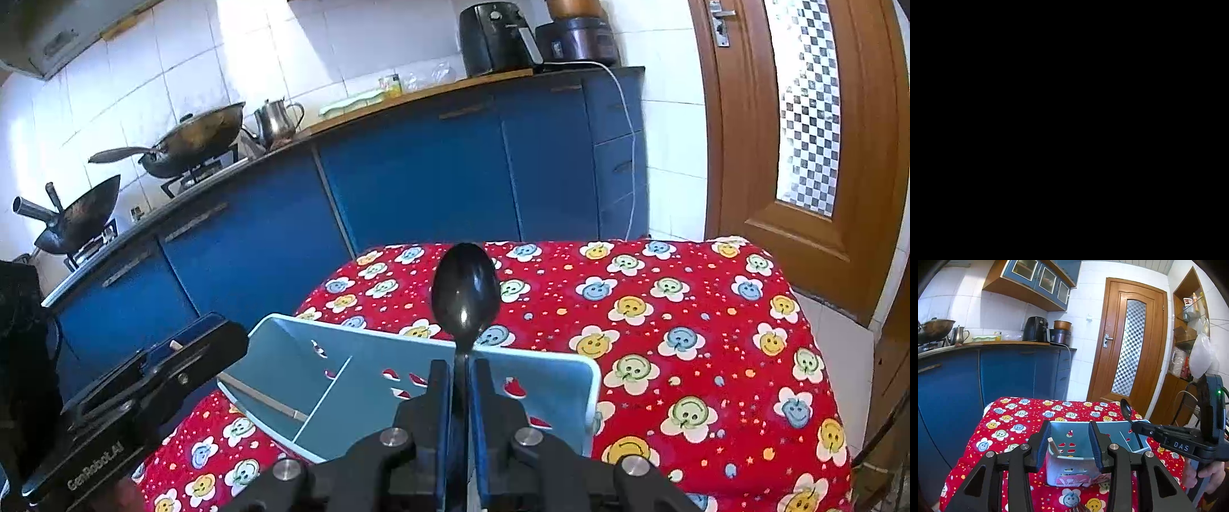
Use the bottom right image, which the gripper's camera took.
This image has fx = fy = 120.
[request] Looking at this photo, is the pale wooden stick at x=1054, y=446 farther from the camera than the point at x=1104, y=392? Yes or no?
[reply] no
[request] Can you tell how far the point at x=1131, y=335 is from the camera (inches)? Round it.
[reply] around 48 inches
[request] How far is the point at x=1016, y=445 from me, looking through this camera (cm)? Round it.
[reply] around 23 centimetres
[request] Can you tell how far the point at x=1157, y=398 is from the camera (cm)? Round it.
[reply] around 122 centimetres
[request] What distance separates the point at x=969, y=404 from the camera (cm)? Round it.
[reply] around 45 centimetres
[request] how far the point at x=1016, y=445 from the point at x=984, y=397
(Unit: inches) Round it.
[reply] around 19 inches
